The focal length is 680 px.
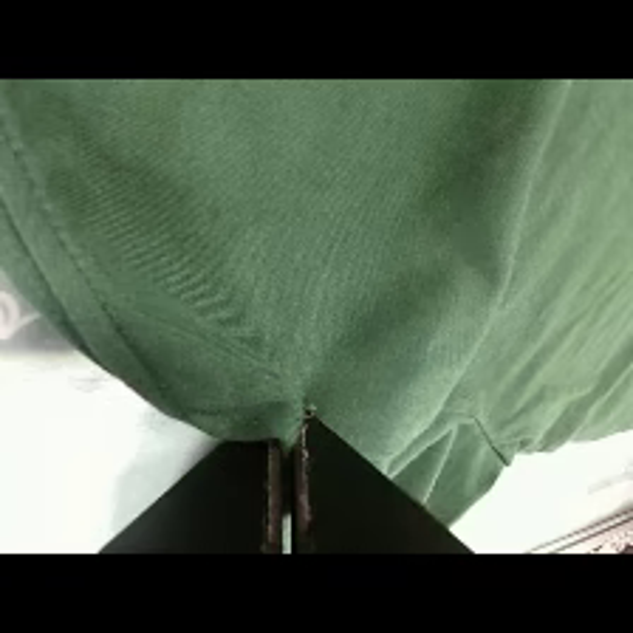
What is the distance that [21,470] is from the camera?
0.533ft

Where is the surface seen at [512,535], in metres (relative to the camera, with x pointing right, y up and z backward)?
(0.140, -0.134, -0.436)

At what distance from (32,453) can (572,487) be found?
38.8cm

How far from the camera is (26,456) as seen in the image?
161 mm

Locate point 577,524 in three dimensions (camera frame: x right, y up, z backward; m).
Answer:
(0.218, -0.152, -0.522)

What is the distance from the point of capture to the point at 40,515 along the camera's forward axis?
0.176 meters

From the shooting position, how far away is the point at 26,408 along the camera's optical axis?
152 millimetres

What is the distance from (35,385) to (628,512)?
23.29 inches

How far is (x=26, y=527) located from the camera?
175 mm

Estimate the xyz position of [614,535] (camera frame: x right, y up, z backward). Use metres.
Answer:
(0.280, -0.182, -0.593)

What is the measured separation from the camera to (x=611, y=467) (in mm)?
475

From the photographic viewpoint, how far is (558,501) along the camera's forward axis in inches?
17.78

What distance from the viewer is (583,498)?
484 millimetres

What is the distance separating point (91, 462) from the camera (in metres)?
0.174

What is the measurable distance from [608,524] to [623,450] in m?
0.148
